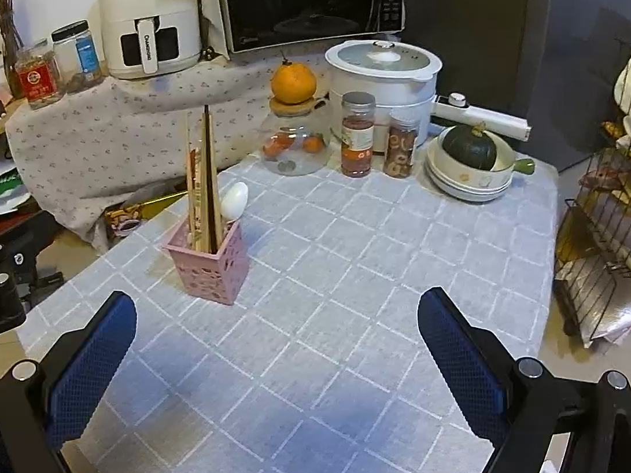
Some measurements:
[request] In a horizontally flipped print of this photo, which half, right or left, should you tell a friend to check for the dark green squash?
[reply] left
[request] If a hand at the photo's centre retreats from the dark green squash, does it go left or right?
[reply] left
